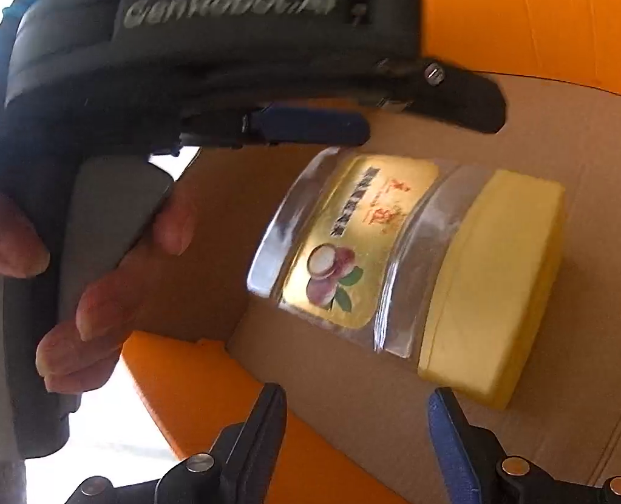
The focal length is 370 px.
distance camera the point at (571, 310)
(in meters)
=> The depth is 0.135 meters.
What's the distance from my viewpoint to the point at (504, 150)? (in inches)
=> I'd say 7.5 inches.
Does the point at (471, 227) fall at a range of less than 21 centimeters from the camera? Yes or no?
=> Yes.
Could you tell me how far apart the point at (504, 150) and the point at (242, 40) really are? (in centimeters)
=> Around 18.9 centimeters, point to point.
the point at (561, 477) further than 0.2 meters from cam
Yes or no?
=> No.
